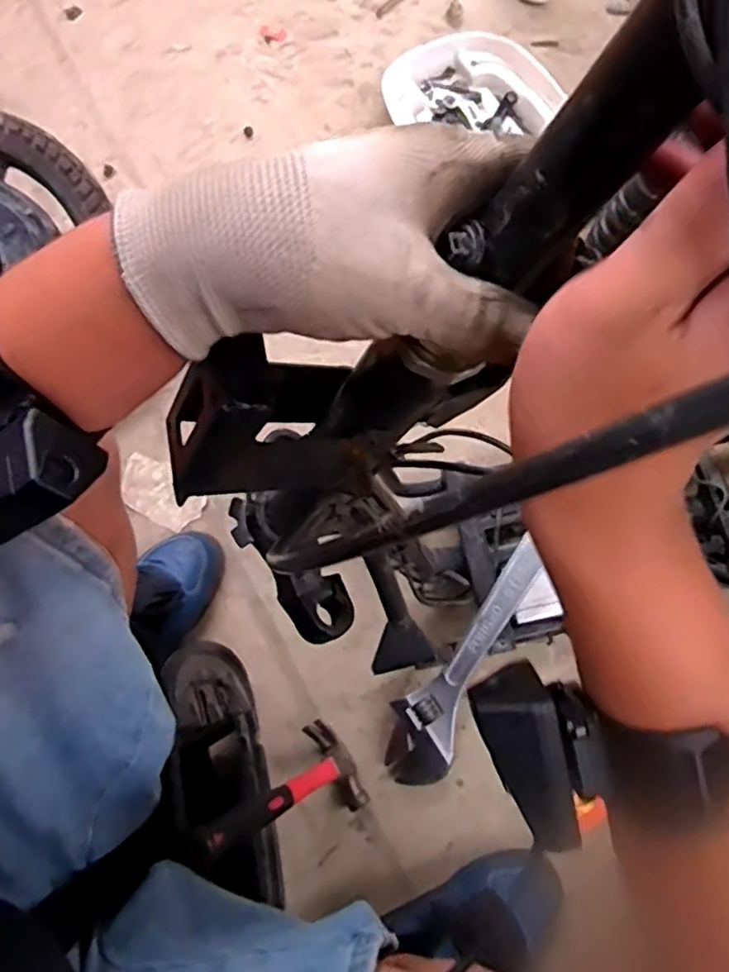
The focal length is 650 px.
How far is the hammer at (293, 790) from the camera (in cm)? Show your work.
Opposite edges: (188, 840), (358, 774)
Actual span parallel to the image plane: about 17.8 cm
Span in the image = sqrt((358 - 188)^2 + (840 - 774)^2) = 182 px
Depth = focal length * actual span / span in the image = 650 * 17.8 / 182 = 63.6 cm
